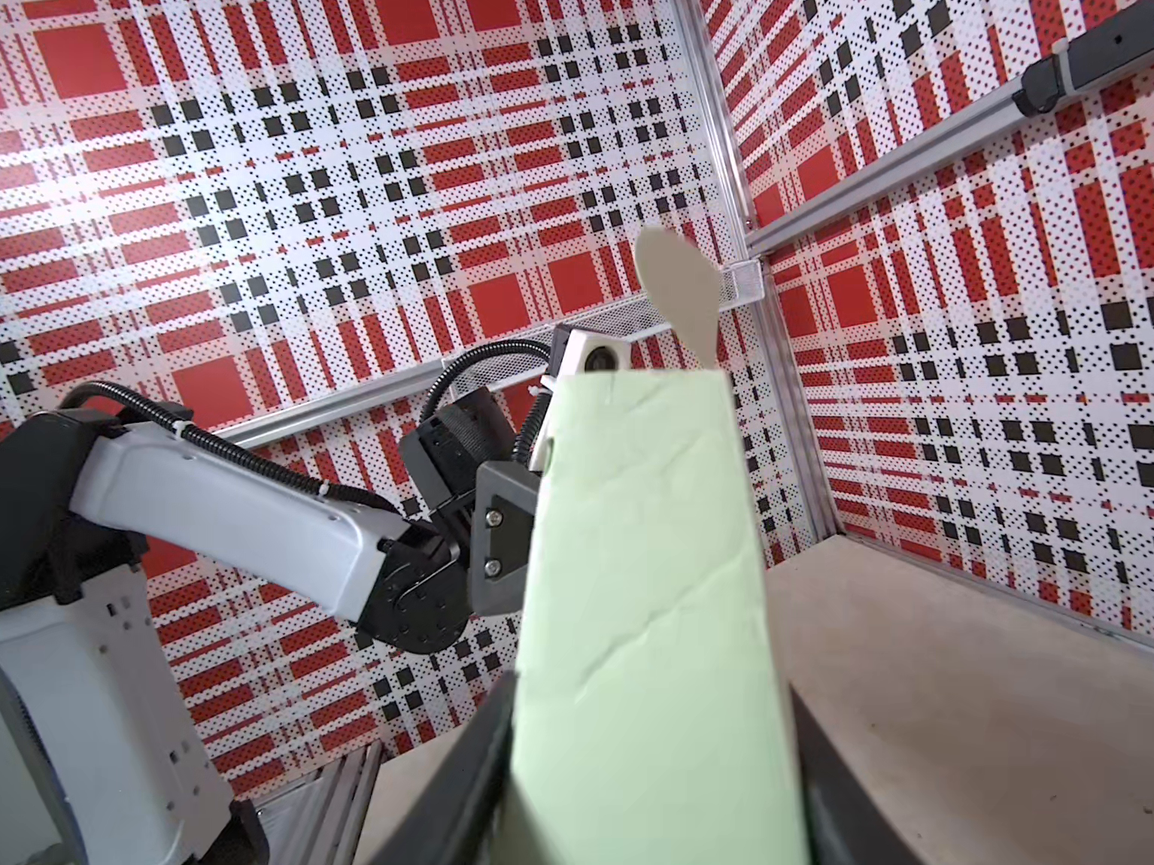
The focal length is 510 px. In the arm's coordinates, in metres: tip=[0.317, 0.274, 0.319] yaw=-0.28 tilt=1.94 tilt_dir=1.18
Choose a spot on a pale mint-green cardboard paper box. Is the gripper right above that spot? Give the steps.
Pale mint-green cardboard paper box: at (650, 615)
Spot straight below the gripper: (626, 700)
Offset right in the image ≈ 0.009 m
Offset up in the image ≈ -0.007 m (measured parallel to the ground, though from here the point appears above the landing spot)
Image right, in the arm's axes = (cos(yaw), sin(yaw)) = (cos(-0.28), sin(-0.28)) = (0.961, -0.276)
Image up, in the arm's axes = (-sin(yaw), cos(yaw)) = (0.276, 0.961)
Move = offset right × image right + offset up × image up = 0.009 × (0.961, -0.276) + (-0.007) × (0.276, 0.961) = (0.007, -0.009) m
Target = tip + move = (0.317, 0.274) + (0.007, -0.009) = (0.324, 0.265) m
Length of the move = √(0.007² + (-0.009)²) = 0.011 m
Lined up (within 0.02 m)? 0.011 < 0.02, so yes
